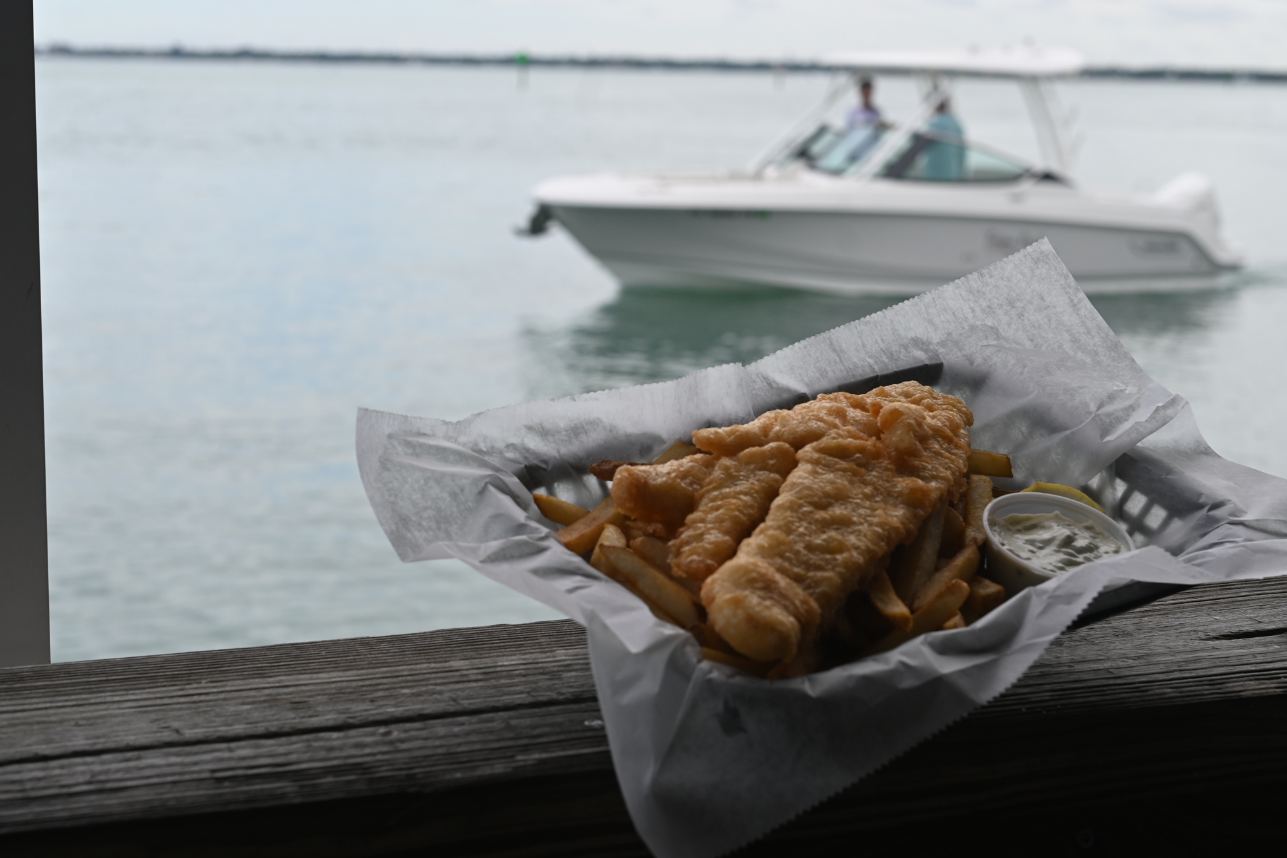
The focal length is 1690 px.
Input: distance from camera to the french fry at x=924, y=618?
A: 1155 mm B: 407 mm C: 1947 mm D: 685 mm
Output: D
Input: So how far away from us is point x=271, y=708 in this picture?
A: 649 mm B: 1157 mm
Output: A
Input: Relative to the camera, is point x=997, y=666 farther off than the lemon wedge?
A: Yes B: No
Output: B
